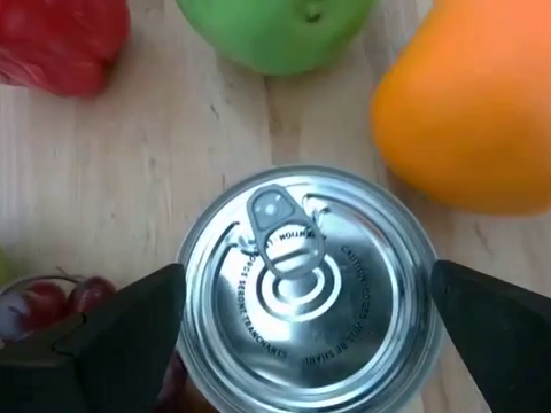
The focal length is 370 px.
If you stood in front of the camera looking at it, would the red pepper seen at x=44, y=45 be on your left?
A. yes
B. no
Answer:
B
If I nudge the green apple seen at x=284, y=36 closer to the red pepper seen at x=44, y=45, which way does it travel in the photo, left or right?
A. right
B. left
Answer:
B
